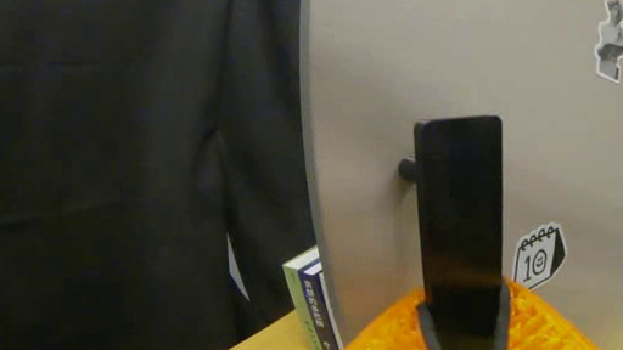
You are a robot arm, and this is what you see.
If I'm looking through this camera, how far away is the point at (288, 334) (m)? A rough figure will do. Number only. 0.31
Measure how far the point at (247, 30) and the point at (252, 116) are from each other. (Unit: m) A rough figure will do. Number only. 0.11
For this image, determine the depth of the point at (215, 271). (Unit: m) A rough figure will do. Number only. 0.49
Not the pixel distance, the real one: how far is the point at (219, 142) from the point at (288, 334) (m)? A rough figure will do. Number only. 0.26
What is the distance between the camera and the point at (247, 30) (m)? A rough figure will do. Number only. 0.43
